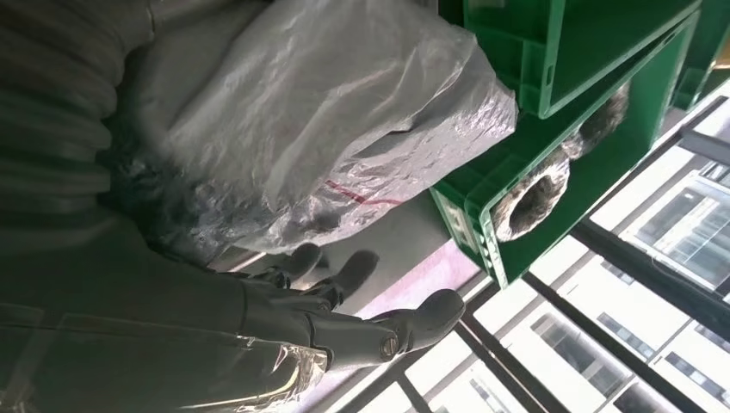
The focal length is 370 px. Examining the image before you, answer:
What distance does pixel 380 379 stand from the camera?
2.513 metres

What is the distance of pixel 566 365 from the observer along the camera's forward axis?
2263mm

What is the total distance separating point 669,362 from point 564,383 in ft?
1.875

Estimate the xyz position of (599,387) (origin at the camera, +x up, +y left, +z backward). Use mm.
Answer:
(-1027, -1373, -2137)

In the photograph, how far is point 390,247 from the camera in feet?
1.951

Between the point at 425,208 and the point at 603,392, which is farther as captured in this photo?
the point at 603,392

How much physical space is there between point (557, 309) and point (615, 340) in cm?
35.3

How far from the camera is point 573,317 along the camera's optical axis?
7.764 feet

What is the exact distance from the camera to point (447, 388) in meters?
2.386

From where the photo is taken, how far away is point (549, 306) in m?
2.495

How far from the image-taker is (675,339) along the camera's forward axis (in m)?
2.137

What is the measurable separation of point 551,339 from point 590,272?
0.557 m

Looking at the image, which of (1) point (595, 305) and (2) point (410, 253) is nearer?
(2) point (410, 253)

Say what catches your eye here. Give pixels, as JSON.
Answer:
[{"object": "package", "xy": [319, 113]}, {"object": "dark coil", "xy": [537, 190]}]

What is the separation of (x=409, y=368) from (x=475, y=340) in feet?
1.605

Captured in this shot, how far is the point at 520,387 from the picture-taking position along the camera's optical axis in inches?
88.56

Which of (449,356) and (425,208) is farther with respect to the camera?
(449,356)

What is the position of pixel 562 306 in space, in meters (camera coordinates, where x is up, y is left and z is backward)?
(-0.628, -1.309, -2.426)
